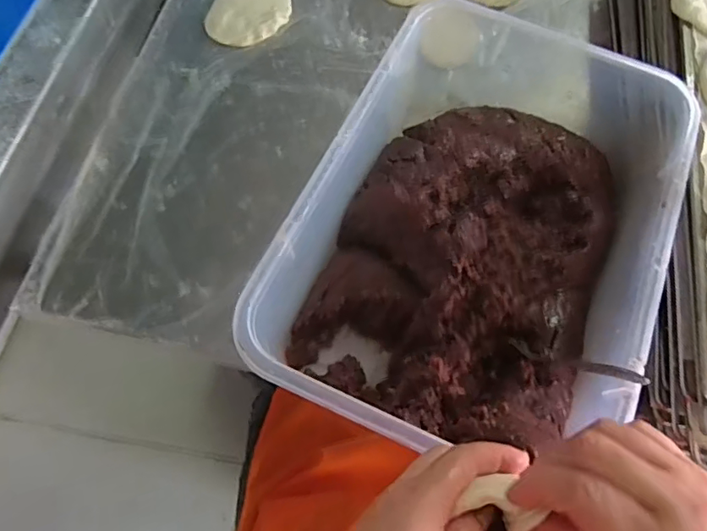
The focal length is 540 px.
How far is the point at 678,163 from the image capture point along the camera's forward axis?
1.408ft

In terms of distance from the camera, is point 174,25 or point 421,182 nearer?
point 421,182

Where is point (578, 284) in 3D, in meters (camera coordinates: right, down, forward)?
(0.201, 0.017, 0.472)

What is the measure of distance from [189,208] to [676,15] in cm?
53.0

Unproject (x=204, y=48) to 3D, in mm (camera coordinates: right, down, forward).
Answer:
(-172, -252, 617)

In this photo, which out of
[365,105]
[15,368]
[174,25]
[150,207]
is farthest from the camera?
[15,368]

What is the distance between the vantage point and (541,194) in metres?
0.52

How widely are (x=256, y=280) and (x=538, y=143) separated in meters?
0.32

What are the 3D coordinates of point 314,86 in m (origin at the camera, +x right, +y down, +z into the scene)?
(-0.044, -0.205, 0.605)

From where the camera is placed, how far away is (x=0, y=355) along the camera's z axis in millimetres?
1263

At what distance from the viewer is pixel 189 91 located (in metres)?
0.60

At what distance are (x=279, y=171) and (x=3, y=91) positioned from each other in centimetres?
28.3

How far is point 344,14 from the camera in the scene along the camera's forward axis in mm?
643

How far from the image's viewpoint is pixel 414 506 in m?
0.26

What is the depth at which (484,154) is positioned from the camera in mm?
510

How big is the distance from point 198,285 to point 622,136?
0.47 m

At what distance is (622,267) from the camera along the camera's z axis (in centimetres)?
45.9

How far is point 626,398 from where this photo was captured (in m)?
0.36

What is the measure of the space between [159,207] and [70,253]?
0.09 m

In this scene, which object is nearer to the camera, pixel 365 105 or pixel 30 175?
pixel 365 105

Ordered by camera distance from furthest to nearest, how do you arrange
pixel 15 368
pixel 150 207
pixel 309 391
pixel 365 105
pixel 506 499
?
1. pixel 15 368
2. pixel 150 207
3. pixel 365 105
4. pixel 309 391
5. pixel 506 499

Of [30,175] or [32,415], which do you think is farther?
[32,415]

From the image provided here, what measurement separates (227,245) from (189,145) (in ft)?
0.41
